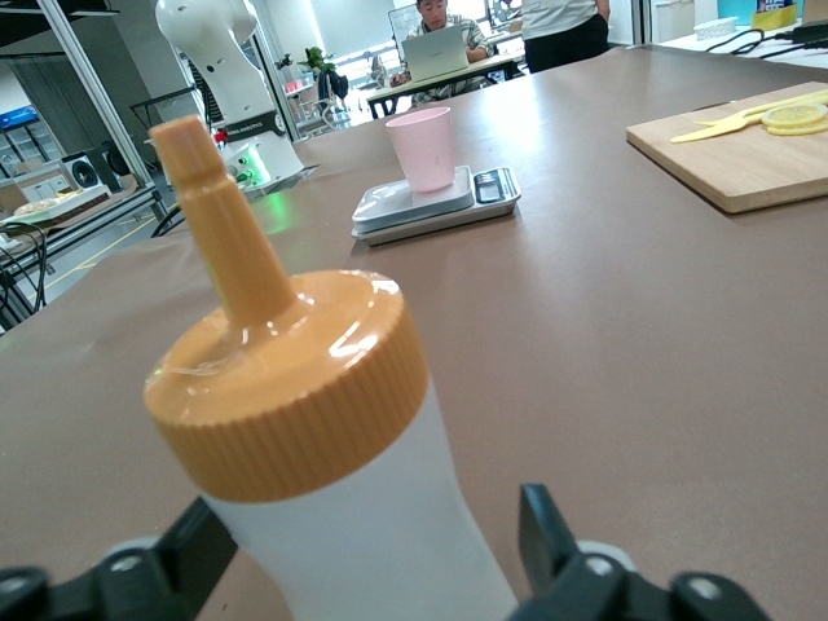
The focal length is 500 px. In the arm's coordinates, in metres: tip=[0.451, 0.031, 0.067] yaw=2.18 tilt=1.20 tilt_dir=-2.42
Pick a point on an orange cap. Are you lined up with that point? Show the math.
Orange cap: pixel (298, 381)
Spot straight below the gripper: (440, 616)
Error right in the picture ≈ 0.017 m (measured parallel to the ground, though from here the point appears left of the landing spot)
Error up in the picture ≈ -0.054 m (measured parallel to the ground, though from here the point appears above the landing spot)
Picture right, in the arm's axes = (cos(yaw), sin(yaw)) = (cos(2.18), sin(2.18)) = (-0.572, 0.820)
Picture up, in the arm's axes = (-sin(yaw), cos(yaw)) = (-0.820, -0.572)
Move = error right × picture right + error up × picture up = 0.017 × (-0.572, 0.820) + (-0.054) × (-0.820, -0.572) = (0.035, 0.045) m
Target = tip + move = (0.451, 0.031) + (0.035, 0.045) = (0.486, 0.076) m
Distance to move = √(0.035² + 0.045²) = 0.057 m
Lined up (within 0.02 m)? 0.057 ≥ 0.02, so no
